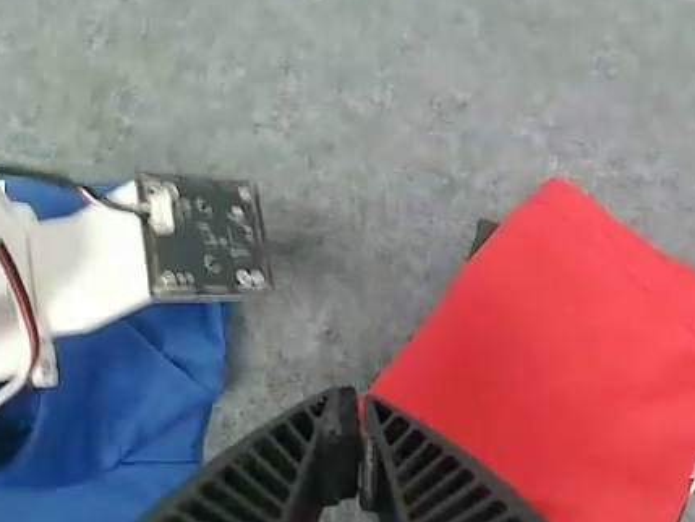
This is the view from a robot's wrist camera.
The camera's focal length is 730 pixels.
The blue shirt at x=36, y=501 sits 0.31 m from the camera.
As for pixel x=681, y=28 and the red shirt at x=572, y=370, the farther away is pixel x=681, y=28.
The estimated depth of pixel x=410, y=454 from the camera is 0.12 m.
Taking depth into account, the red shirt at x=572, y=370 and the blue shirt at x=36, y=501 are 0.24 m apart.
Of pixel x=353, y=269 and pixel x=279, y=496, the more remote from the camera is pixel x=353, y=269.
